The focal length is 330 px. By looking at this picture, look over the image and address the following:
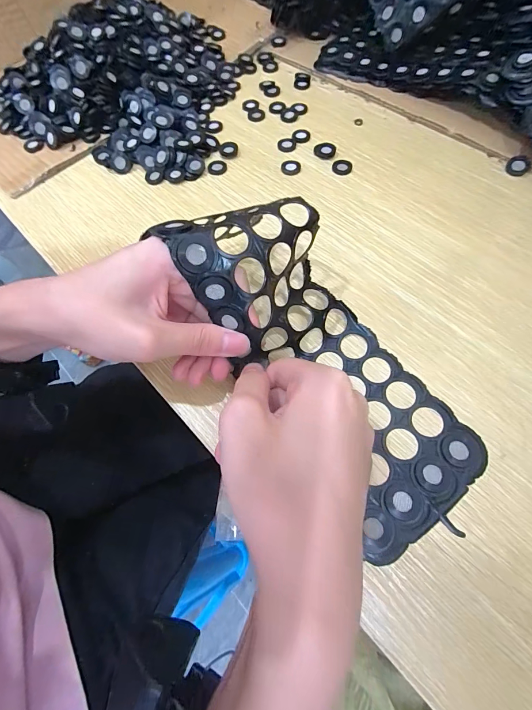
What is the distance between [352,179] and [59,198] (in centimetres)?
27.8

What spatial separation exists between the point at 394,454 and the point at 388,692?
608mm

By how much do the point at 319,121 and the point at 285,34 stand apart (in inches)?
7.01

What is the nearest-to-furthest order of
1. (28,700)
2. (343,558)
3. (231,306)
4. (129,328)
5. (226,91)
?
(343,558) → (129,328) → (231,306) → (28,700) → (226,91)

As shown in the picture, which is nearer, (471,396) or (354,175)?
(471,396)

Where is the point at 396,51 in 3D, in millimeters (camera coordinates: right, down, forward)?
(138, -319, 348)

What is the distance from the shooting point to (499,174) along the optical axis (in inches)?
11.88

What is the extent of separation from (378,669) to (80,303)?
74.1 centimetres

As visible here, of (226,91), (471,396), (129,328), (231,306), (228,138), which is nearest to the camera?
(129,328)

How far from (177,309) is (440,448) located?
0.181m

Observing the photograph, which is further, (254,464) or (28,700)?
(28,700)

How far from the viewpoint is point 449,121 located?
332mm

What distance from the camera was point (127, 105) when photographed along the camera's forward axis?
13.55 inches

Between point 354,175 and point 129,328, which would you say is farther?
point 354,175

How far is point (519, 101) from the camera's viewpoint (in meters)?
0.292

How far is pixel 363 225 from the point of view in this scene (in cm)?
28.2

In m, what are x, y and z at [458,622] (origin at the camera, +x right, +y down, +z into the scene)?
(0.096, 0.133, 0.165)

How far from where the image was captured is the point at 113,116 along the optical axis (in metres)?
0.344

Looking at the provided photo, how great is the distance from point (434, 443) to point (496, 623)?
88 mm

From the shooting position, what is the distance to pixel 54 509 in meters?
0.320

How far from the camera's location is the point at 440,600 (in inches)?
6.64

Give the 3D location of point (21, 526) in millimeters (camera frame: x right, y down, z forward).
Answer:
(-220, 154, 298)

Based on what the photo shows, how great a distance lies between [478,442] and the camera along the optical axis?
201 millimetres
